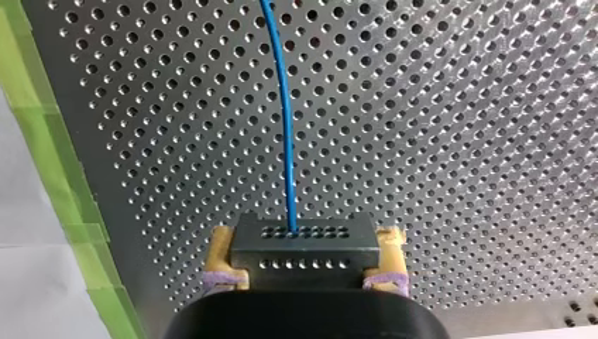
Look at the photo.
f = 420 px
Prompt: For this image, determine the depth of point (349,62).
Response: 346 millimeters

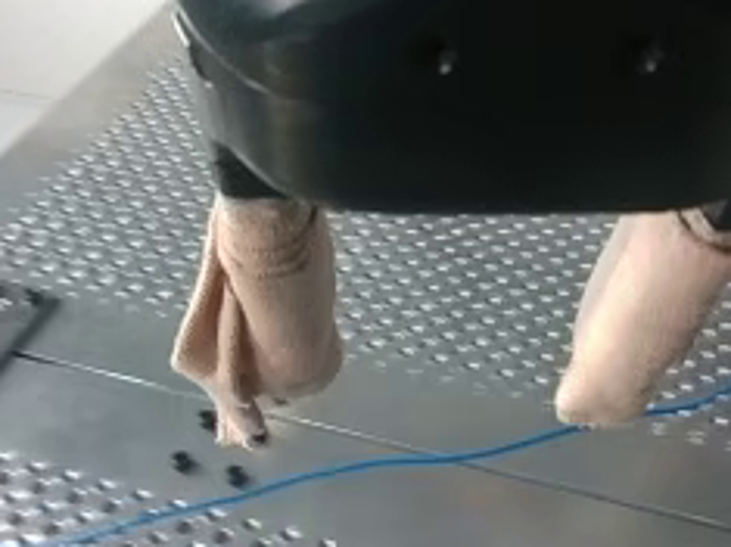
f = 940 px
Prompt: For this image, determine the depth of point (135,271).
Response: 618 millimeters

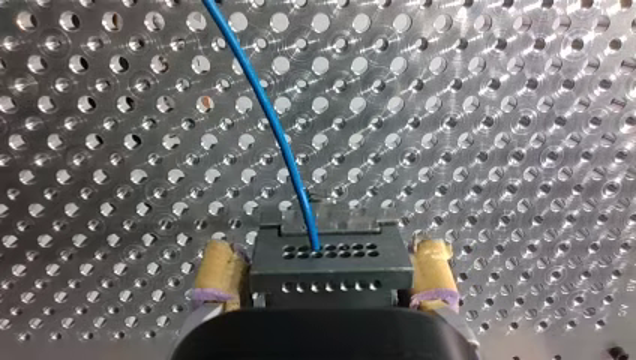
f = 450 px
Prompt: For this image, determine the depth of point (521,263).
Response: 280 millimeters

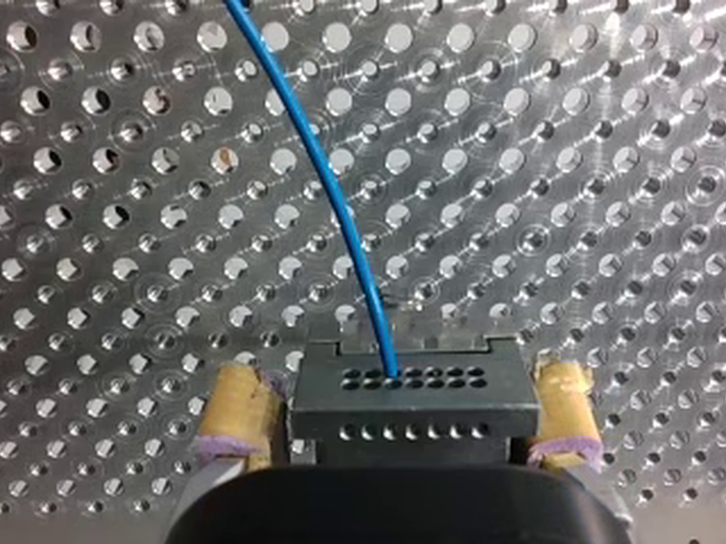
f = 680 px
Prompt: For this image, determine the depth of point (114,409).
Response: 275 millimeters

